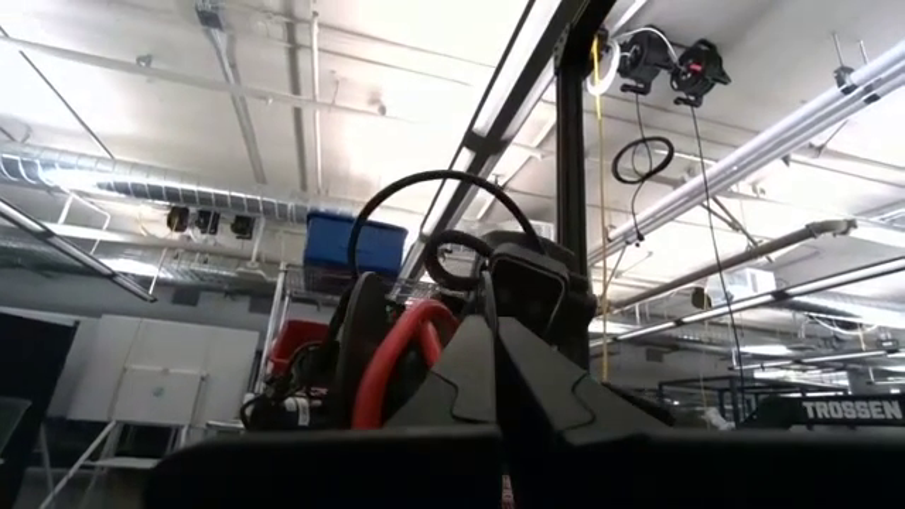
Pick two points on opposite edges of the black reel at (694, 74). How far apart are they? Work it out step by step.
Actual size ≈ 25.3 cm
Edges: (680, 55), (708, 91)
Size in the image = √((708 - 680)² + (91 - 55)²) = 46 px
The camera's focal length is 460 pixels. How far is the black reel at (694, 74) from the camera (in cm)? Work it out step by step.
Distance from the camera = focal length × actual size / size in the image = 460 × 25.3 / 46 = 253.0 cm
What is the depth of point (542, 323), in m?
0.261
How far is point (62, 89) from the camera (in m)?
3.244
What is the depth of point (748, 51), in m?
2.411
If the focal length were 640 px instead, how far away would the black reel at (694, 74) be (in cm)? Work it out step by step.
Distance from the camera = focal length × actual size / size in the image = 640 × 25.3 / 46 = 352.0 cm
